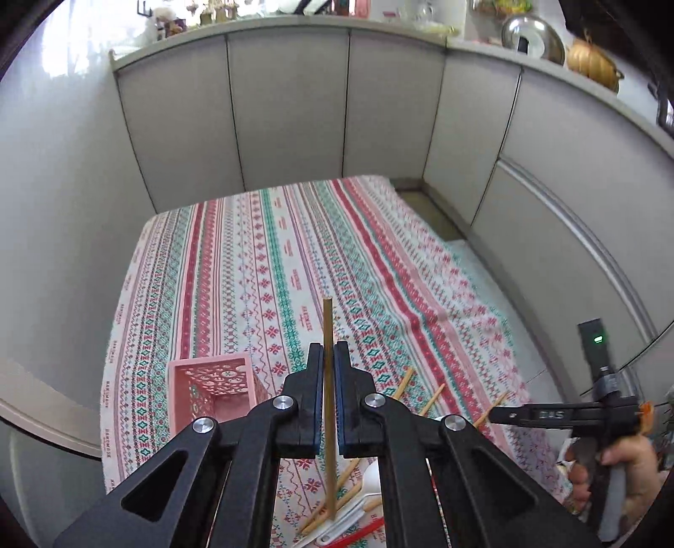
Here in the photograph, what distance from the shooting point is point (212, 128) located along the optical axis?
2.364ft

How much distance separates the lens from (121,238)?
0.612 meters

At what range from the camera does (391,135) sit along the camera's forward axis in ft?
3.031

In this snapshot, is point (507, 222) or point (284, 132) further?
point (284, 132)

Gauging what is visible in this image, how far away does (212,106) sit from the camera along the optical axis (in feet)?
2.162

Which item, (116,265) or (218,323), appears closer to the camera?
(218,323)

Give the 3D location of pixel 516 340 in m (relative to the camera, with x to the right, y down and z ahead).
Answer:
(0.614, 0.183, 0.674)

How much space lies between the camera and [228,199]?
0.533 m

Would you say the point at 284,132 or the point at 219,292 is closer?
the point at 219,292

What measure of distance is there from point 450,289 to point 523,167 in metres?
0.566

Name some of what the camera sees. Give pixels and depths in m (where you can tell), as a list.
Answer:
- wooden chopstick [327,321]
- pink lattice basket [211,388]: 0.241 m

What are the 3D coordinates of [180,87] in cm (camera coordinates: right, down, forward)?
(-49.3, -65.0, 55.9)

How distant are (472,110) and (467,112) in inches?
1.10

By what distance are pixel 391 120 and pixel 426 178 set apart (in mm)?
353

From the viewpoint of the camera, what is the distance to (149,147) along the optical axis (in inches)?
26.67

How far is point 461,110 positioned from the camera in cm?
72.2

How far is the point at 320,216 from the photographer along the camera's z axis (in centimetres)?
49.6
